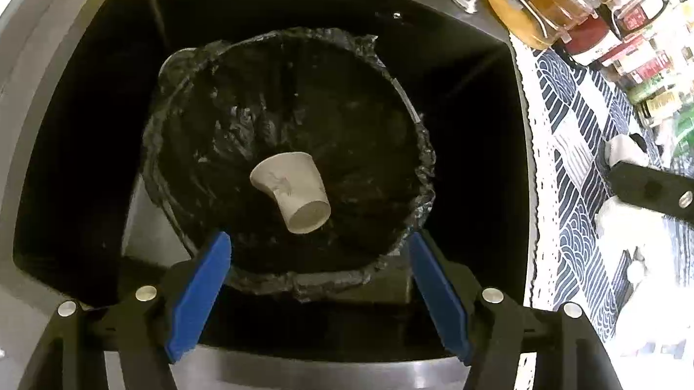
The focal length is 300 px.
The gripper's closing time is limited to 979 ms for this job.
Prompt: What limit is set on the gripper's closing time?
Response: The gripper's closing time is limited to 979 ms.

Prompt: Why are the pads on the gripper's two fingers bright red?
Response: The pads on the gripper's fingers are blue, not red.

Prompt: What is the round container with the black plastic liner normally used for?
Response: Holding trash

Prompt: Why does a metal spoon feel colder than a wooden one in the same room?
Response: Metal conducts heat away from your hand faster than wood does.

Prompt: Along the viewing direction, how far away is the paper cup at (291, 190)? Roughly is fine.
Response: 314 mm

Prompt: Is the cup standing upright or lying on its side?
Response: The cup is lying on its side.

